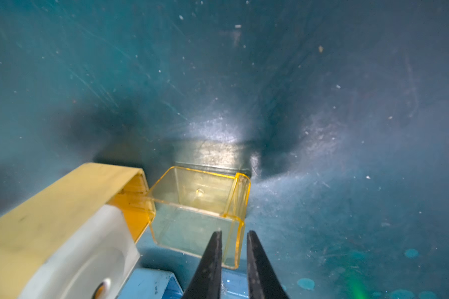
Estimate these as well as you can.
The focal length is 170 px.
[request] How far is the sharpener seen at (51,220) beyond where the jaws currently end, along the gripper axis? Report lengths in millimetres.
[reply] Roughly 5 millimeters
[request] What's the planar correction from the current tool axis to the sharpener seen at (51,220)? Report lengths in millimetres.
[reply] Left 102 millimeters; up 10 millimeters
